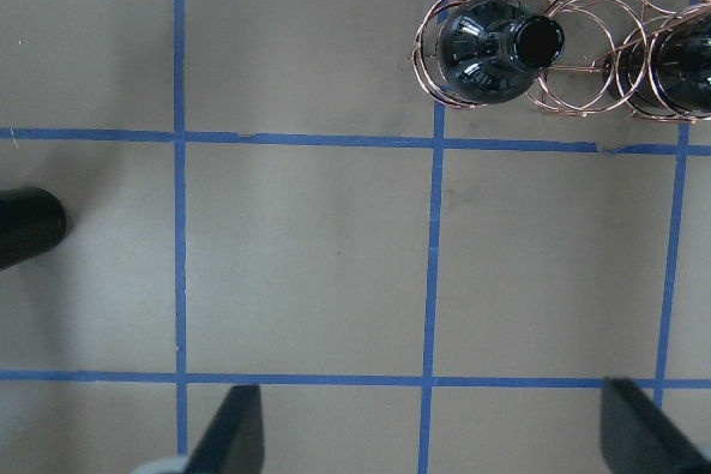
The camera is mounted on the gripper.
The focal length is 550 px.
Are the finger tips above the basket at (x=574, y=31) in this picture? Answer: No
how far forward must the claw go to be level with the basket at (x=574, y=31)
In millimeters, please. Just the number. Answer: 372
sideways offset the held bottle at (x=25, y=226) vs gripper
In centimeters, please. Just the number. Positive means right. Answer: -32.0
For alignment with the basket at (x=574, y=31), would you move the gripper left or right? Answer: right
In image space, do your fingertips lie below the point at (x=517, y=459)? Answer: No
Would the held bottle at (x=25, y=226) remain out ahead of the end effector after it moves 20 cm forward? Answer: Yes
